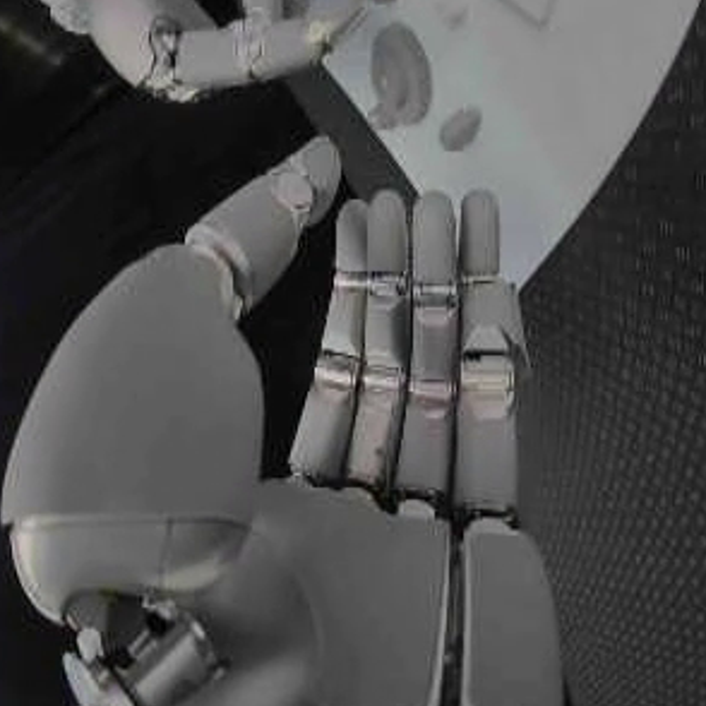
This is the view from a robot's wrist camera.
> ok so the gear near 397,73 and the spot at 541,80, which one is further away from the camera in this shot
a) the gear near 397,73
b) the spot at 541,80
a) the gear near 397,73
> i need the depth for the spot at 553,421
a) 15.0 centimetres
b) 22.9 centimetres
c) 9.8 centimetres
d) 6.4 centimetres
b) 22.9 centimetres
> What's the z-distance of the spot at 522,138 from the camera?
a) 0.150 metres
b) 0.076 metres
a) 0.150 metres
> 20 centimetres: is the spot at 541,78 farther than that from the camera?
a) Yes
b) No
b) No
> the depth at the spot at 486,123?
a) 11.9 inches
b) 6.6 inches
b) 6.6 inches
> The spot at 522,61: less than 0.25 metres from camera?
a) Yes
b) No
a) Yes
